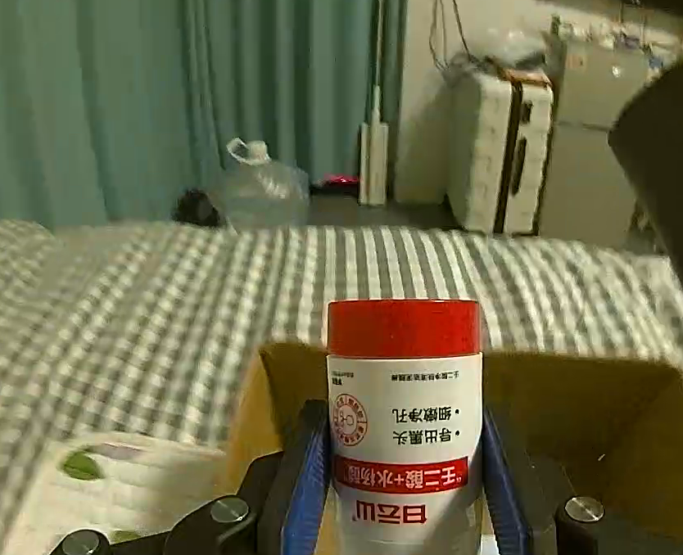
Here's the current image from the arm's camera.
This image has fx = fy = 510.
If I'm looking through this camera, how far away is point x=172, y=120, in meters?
1.906 meters.

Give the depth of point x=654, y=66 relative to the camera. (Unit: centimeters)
141.8 centimeters, roughly.

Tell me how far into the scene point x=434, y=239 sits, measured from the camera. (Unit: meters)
Its depth is about 0.484 meters.

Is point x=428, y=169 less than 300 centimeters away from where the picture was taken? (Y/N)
Y

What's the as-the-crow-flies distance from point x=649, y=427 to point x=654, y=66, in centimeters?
171.6 centimeters or so.

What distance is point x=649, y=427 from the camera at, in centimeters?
The depth is 23.7 centimeters.

